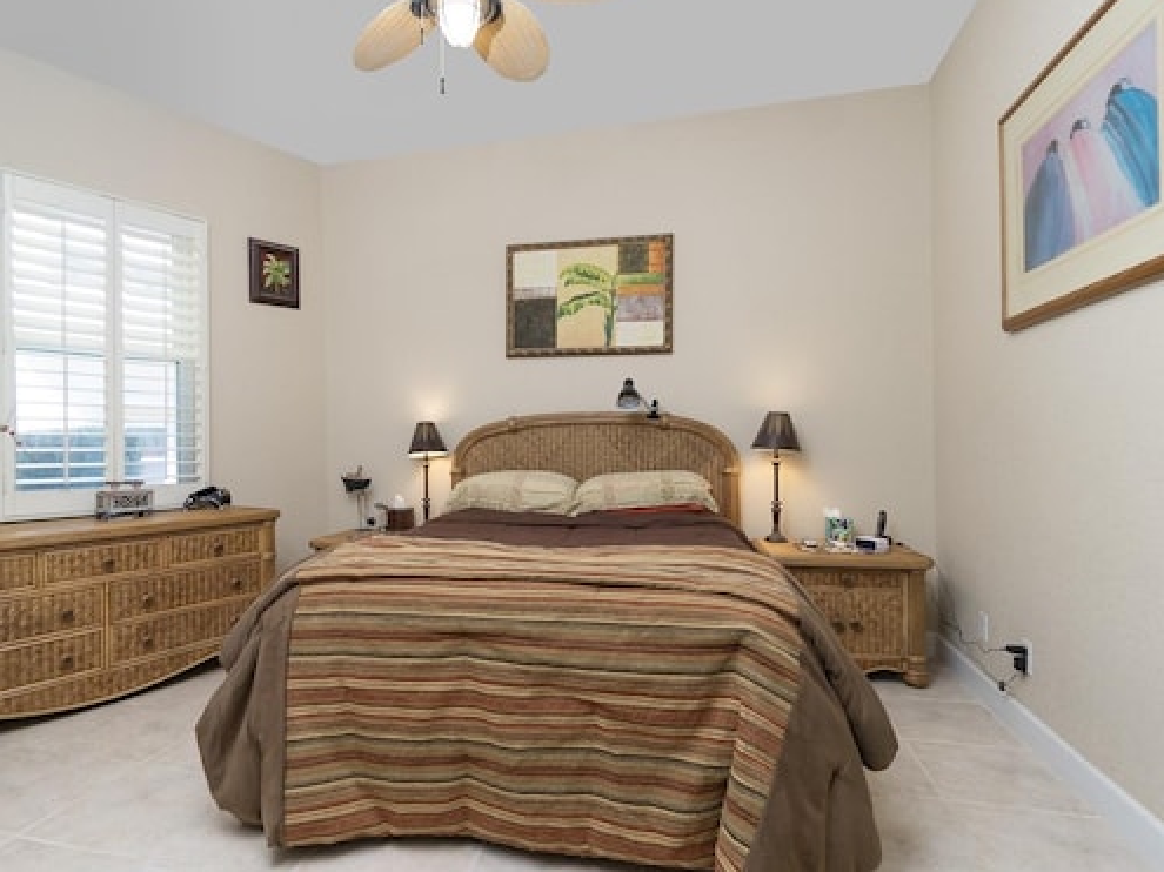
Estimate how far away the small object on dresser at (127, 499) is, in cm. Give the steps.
Endpoints: (95, 500), (153, 498)
Physical size ≈ 28.0 cm
Apparent size = √((153 - 95)² + (500 - 498)²) = 58 px
Focal length ≈ 650 px
Depth = focal length × physical size / apparent size = 650 × 28.0 / 58 = 313.8 cm
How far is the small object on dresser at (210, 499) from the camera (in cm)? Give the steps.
Endpoints: (185, 499), (232, 498)
Physical size ≈ 24.9 cm
Apparent size = √((232 - 185)² + (499 - 498)²) = 47 px
Depth = focal length × physical size / apparent size = 650 × 24.9 / 47 = 344.4 cm
